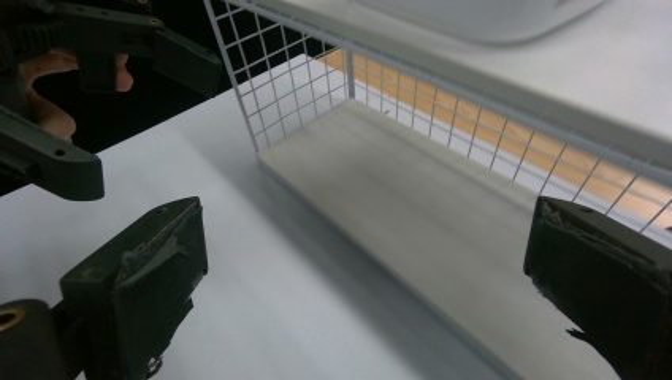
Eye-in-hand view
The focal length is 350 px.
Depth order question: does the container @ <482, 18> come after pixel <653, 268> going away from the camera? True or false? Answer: True.
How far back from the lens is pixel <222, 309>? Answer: 29.0 cm.
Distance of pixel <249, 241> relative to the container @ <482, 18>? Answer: roughly 27.0 cm
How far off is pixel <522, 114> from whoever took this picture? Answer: Depth: 12.5 cm.
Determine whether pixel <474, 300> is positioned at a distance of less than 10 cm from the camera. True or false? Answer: False.
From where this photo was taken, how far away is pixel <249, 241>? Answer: Roughly 33.4 cm from the viewpoint.
